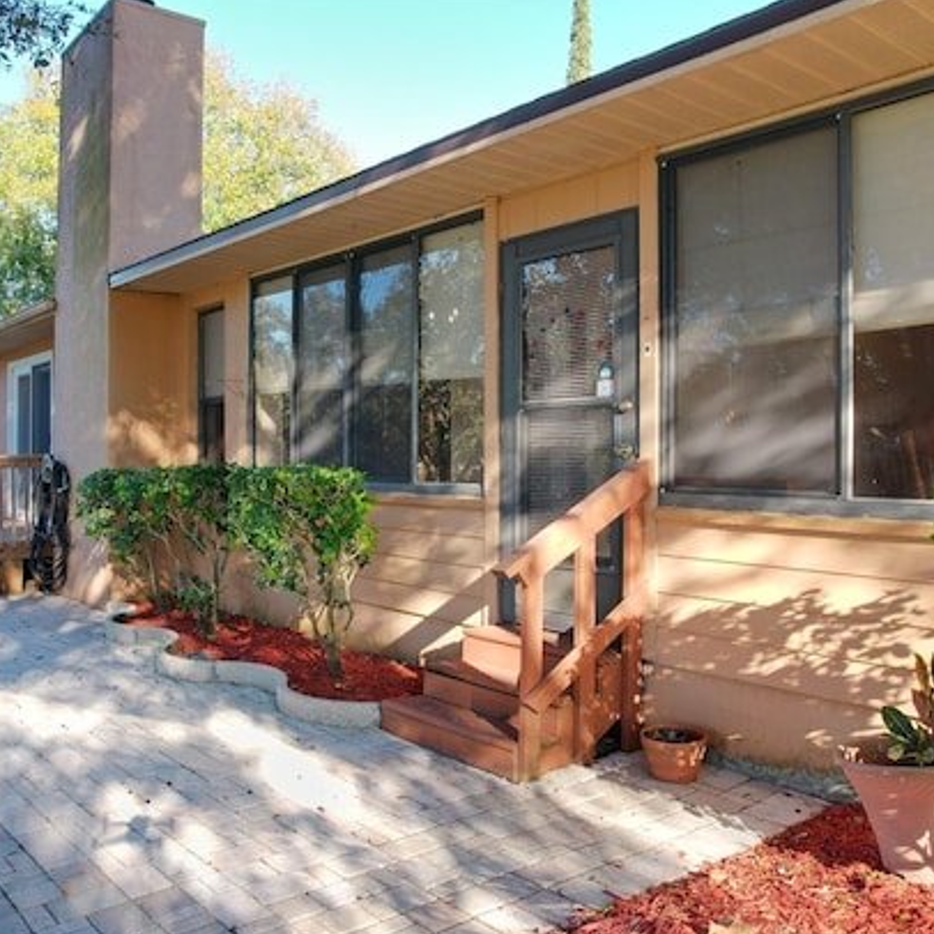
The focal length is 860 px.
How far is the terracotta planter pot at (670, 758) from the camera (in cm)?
373.2
